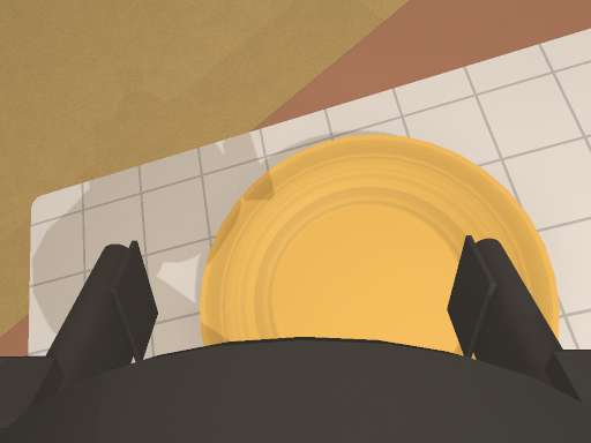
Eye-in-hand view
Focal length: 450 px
Operator: Point (x=431, y=243) within 46 cm of the fingers' ends? Return a boolean.
Robot: True
Operator: Current distance from fingertips to the plate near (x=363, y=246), in cm?
Robot: 19.2
Operator: How deep is point (x=191, y=256) relative to the fingertips, in the gripper's pointing direction, in cm?
Robot: 16.9
Operator: how far forward along the gripper's axis is point (x=409, y=75) relative to the finger tips
Measure in cm.
Robot: 25.3
Operator: In the left-right direction, how far is point (x=409, y=75) from the fingers, in cm? Positive means right.
Robot: 8.2
Operator: Point (x=191, y=256) sideways from the fingers: how far, in cm? Use signs: + is right.
Robot: -7.7
